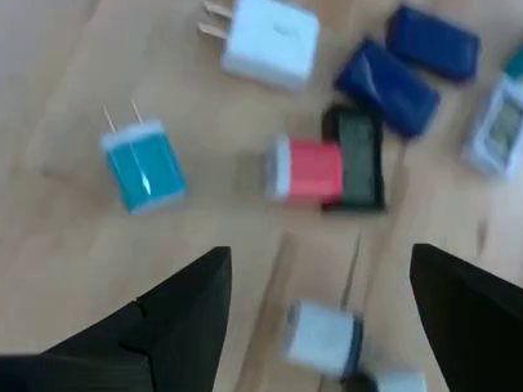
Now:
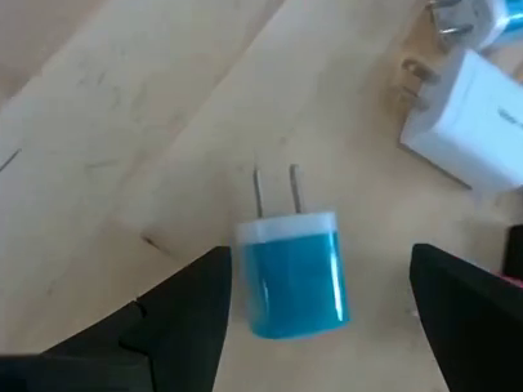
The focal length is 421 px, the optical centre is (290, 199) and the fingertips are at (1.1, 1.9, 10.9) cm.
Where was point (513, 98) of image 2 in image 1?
[285, 17]
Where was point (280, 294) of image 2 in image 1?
[134, 179]
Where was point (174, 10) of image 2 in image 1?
[24, 11]
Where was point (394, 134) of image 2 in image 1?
[216, 64]
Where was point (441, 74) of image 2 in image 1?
[230, 11]
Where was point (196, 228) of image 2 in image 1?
[78, 157]
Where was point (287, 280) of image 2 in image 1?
[138, 168]
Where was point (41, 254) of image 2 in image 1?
out of view
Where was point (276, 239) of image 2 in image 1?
[124, 143]
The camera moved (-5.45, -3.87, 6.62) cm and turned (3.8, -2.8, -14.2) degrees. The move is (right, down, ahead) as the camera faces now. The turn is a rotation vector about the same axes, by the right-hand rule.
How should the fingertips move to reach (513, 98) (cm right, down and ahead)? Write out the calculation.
Match in image 1: (285, 17)
Lens distortion: small
With the camera's turn undone = (285, 17) rotated by (-3.8, 2.8, 14.2) degrees = (346, 55)
Disparity in x = 346 - 513 = -167 px
Pixels from centre = 346 - 290 = 56 px
Depth = (focal length * move right - pixels from centre * move ahead) / disparity = (421 * (-5.45) - 56 * 6.62) / (-167) = (-2294.45 - 370.72) / (-167) = -2665.17 / (-167) = 16.0 cm
Right of the camera = (x - centre x) * depth / focal length = (513 - 290) * 16.0 / 421 = 8.5 cm
Down from the camera = (y - centre y) * depth / focal length = (98 - 199) * 16.0 / 421 = -3.8 cm
From the fingertips = (right, down, depth) - fingertips = (8.5, -3.8, 16.0) - (1.1, 1.9, 10.9) = (7.4, -5.7, 5.1) cm
Between the fingers? no
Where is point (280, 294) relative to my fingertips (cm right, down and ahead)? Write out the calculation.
Match in image 1: (134, 179)
Lens distortion: small
With the camera's turn undone = (134, 179) rotated by (-3.8, 2.8, 14.2) degrees = (163, 172)
Disparity in y = 172 - 294 = -122 px
Pixels from centre = 172 - 199 = -27 px
Depth = (focal length * move down - pixels from centre * move ahead) / disparity = (421 * (-3.87) - (-27) * 6.62) / (-122) = (-1629.27 - (-178.74)) / (-122) = -1450.53 / (-122) = 11.9 cm
Right of the camera = (x - centre x) * depth / focal length = (280 - 290) * 11.9 / 421 = -0.3 cm
Down from the camera = (y - centre y) * depth / focal length = (294 - 199) * 11.9 / 421 = 2.7 cm
From the fingertips = (right, down, depth) - fingertips = (-0.3, 2.7, 11.9) - (1.1, 1.9, 10.9) = (-1.4, 0.8, 1.0) cm
Between the fingers? maybe
